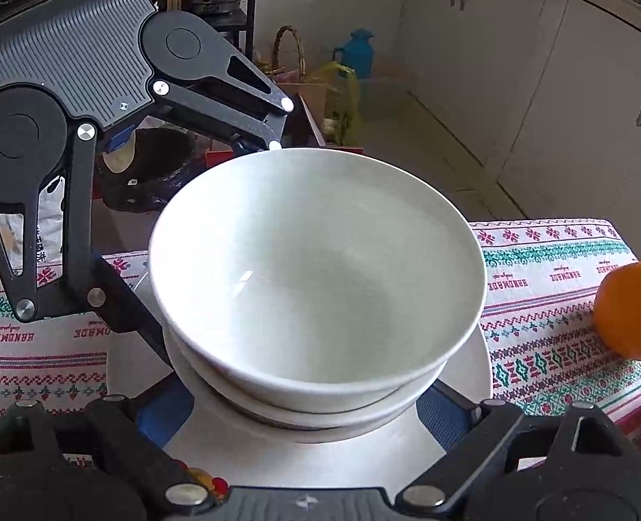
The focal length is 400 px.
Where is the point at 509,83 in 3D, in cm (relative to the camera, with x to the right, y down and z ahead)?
(58.6, -55.3, 106.3)

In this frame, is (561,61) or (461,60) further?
(461,60)

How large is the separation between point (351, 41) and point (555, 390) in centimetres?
151.3

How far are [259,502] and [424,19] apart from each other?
170.3cm

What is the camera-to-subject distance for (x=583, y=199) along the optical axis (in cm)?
89.7

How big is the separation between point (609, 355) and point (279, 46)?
1.52 metres

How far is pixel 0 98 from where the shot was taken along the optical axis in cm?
10.5

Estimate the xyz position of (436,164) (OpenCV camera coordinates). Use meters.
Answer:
(0.432, -0.361, 1.434)

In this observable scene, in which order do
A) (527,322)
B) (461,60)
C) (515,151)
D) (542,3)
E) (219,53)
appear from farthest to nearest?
(461,60), (515,151), (542,3), (527,322), (219,53)

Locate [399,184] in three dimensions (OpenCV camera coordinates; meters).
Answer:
(0.029, -0.029, 0.147)

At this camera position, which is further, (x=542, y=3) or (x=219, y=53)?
(x=542, y=3)

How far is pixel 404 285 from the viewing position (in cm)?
14.1

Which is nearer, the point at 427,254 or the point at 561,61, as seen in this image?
the point at 427,254

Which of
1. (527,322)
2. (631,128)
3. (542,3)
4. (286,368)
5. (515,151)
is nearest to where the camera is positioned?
(286,368)

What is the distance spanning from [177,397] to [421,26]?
1680mm

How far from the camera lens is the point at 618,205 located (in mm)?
788

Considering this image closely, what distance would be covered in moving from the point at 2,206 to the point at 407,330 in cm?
14.8

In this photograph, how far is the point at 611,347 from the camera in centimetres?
24.4

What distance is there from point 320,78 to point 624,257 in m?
1.01

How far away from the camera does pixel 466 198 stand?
4.308 ft

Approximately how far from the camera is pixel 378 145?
4.821ft

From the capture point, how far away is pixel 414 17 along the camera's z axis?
1.41m

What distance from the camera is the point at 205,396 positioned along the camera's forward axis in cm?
10.8
